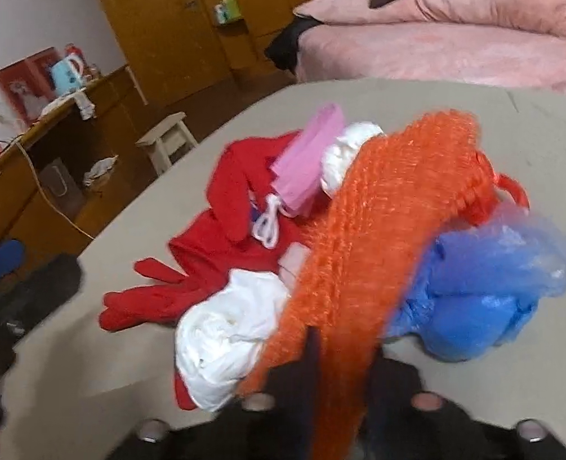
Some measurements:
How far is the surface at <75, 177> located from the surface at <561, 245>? 1735 millimetres
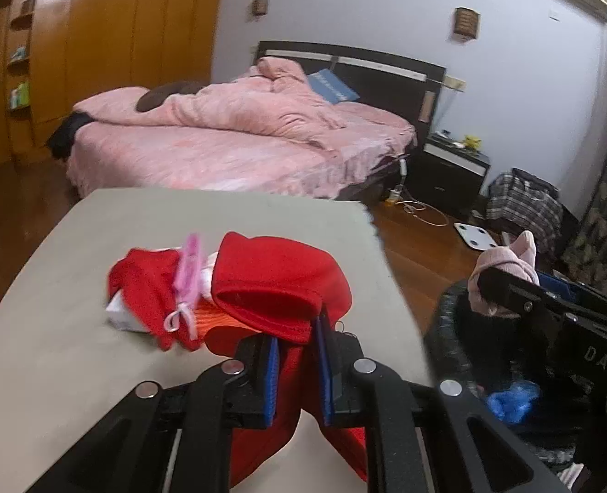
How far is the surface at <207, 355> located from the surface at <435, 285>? 1170 millimetres
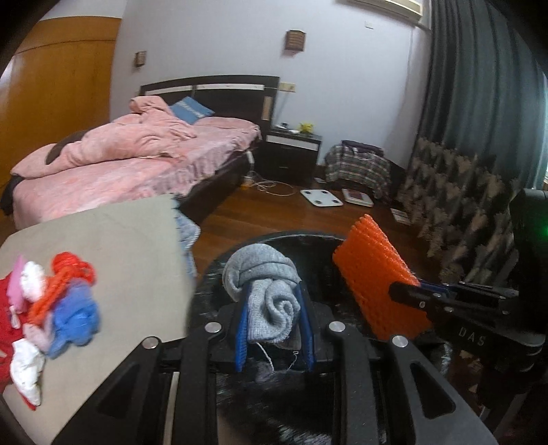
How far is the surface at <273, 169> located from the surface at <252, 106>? 732 millimetres
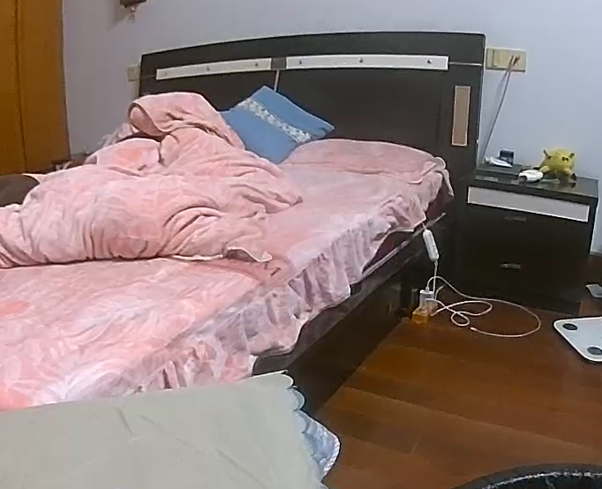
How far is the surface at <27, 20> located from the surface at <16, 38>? 150 millimetres
